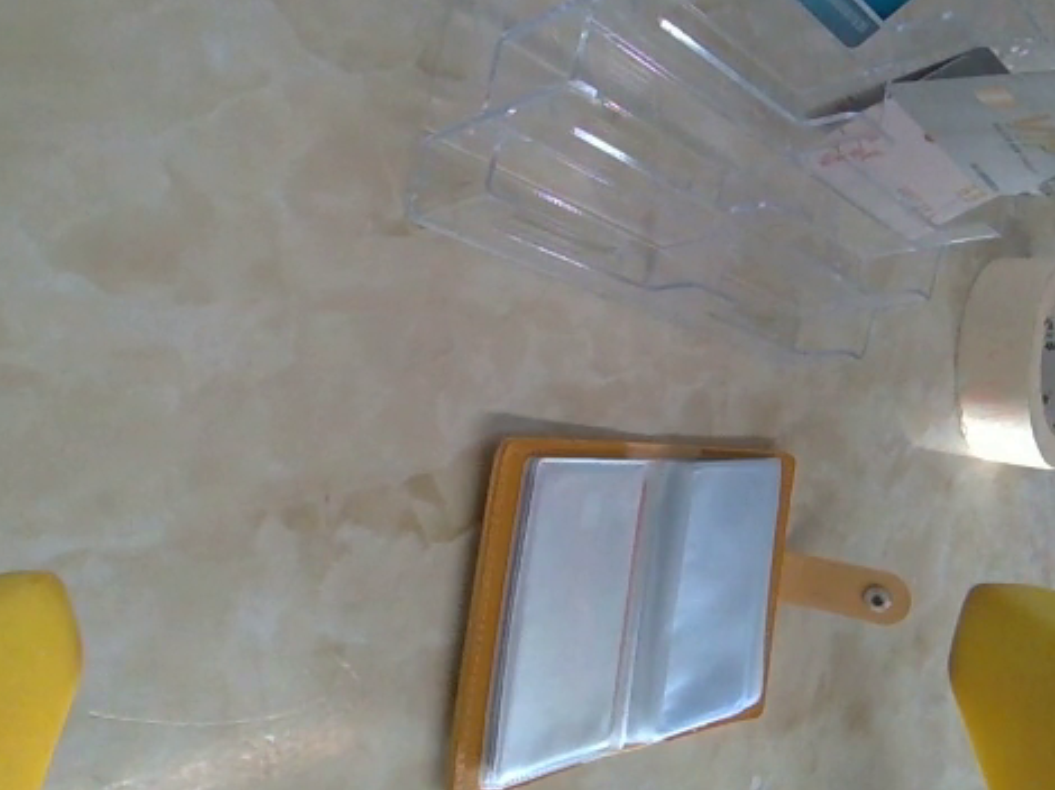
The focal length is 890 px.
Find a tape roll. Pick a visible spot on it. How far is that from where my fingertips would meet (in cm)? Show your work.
Where the fingertips would meet: pixel (513, 625), depth ≈ 9.4 cm
Tape roll: pixel (1026, 328), depth ≈ 45.3 cm
Ahead = object depth - fingertip depth = 45.3 - 9.4 = 35.9 cm
Right of the fingertips ≈ 26.9 cm
Down from the fingertips ≈ -2.1 cm
Distance = √(ahead² + right² + down²) = √(35.9² + 26.9² + (-2.1)²) = 44.9 cm
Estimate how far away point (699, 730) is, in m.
0.316
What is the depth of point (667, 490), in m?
0.295
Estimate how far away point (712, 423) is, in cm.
32.6
